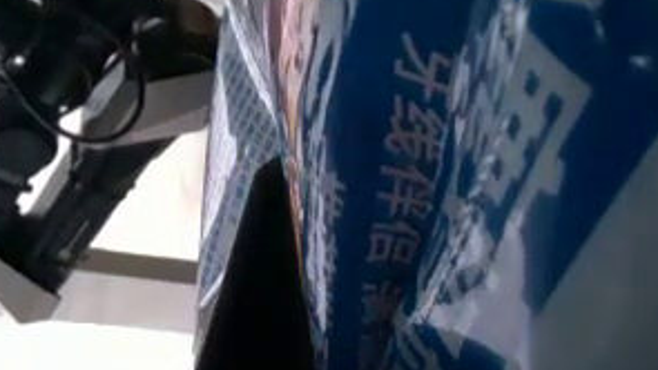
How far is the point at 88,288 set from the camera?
5.348 ft

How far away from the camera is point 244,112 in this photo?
0.11 meters

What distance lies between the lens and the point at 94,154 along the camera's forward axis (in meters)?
0.58

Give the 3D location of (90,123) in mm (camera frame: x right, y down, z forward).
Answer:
(-193, -50, 575)

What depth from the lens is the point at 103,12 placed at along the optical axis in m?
0.55

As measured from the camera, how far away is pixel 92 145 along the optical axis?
57.1cm

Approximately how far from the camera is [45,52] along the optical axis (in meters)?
0.54

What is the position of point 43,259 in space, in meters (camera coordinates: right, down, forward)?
(-0.248, 0.065, 0.611)

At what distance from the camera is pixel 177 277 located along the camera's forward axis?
171.6cm

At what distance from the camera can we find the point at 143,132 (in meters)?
0.58

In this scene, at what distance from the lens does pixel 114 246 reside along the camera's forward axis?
1659mm
